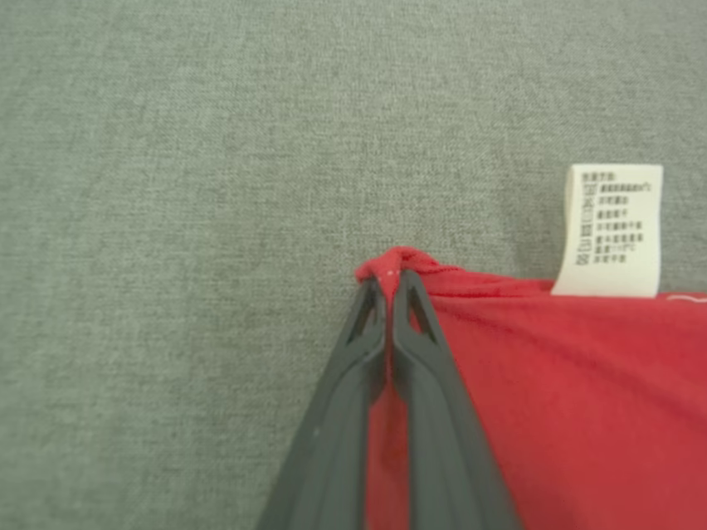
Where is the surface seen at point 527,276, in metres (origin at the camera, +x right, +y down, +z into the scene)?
(0.043, 0.003, 0.098)

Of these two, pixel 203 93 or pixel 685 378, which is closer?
pixel 685 378

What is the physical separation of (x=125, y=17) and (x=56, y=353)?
0.108 metres

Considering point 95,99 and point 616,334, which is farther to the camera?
point 95,99

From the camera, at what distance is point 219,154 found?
0.364 ft

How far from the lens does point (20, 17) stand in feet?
0.436

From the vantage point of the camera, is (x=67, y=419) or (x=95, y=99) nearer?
(x=67, y=419)

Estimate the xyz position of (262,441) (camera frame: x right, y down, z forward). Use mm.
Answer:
(-19, 37, 88)

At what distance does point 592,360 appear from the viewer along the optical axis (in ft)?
0.300

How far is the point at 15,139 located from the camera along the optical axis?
0.115m

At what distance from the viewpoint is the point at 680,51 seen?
0.409ft

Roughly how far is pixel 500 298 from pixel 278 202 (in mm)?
61

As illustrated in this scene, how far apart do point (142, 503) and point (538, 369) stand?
8.9 cm

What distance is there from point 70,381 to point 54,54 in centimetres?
10.3

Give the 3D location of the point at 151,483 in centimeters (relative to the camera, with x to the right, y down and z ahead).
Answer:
(-4.1, 4.5, 8.7)

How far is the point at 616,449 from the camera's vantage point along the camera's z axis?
3.40 inches

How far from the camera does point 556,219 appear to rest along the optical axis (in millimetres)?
103

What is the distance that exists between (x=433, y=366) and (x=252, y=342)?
4.4 centimetres

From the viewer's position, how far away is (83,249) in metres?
0.103

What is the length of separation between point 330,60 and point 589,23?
0.092 metres

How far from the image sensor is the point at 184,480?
0.285ft
